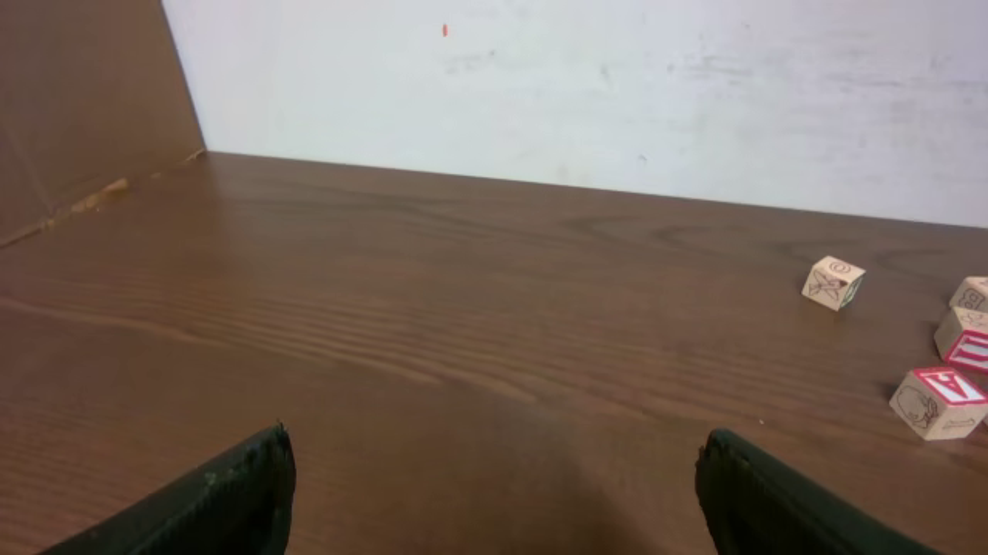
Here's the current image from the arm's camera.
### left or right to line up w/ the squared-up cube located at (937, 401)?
right

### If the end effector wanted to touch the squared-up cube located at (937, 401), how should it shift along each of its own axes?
right 9.9 in, down 4.6 in, forward 6.1 in

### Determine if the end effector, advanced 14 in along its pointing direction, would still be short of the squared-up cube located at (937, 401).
no

